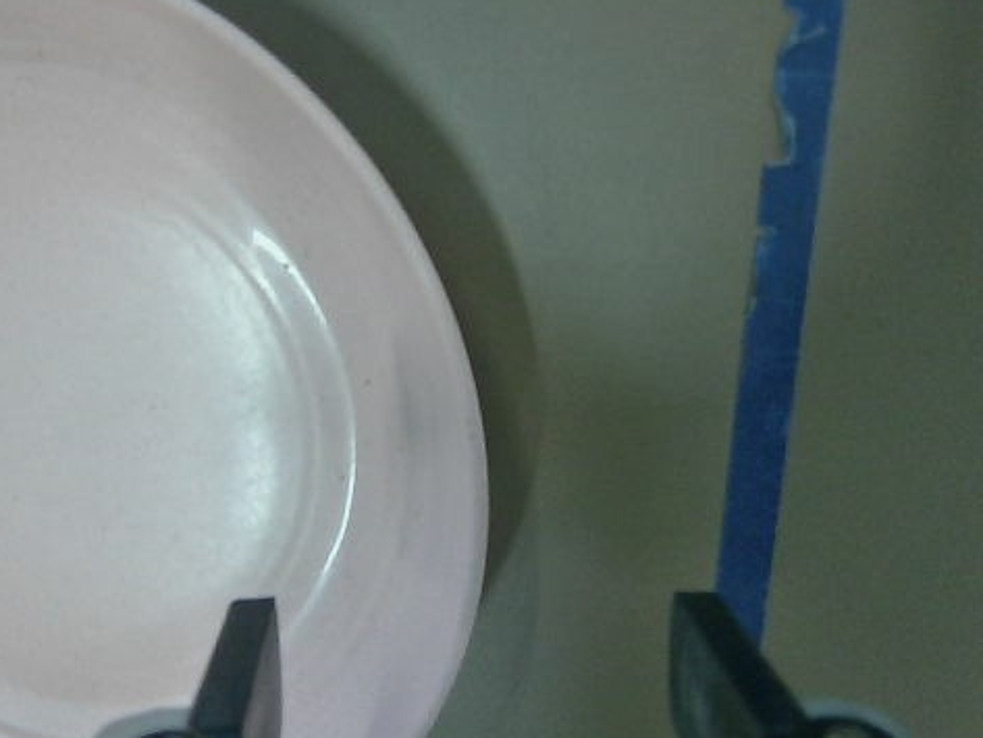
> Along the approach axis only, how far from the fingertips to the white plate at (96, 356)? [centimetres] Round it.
roughly 5 cm
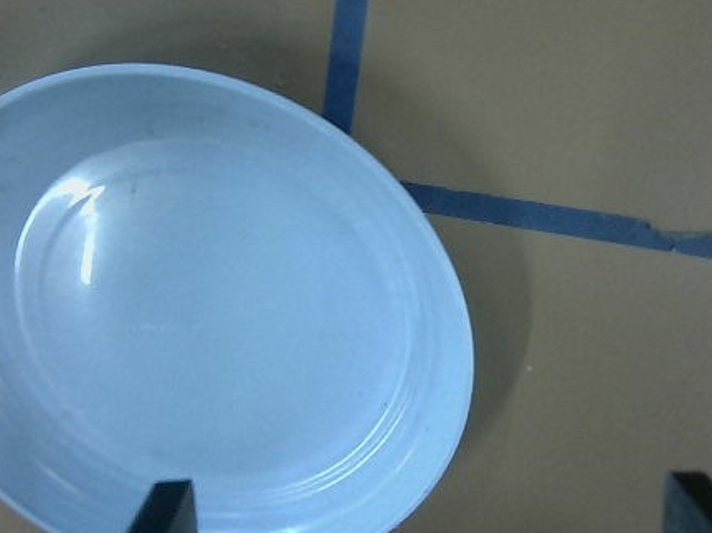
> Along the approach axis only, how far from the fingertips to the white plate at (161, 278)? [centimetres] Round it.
roughly 11 cm
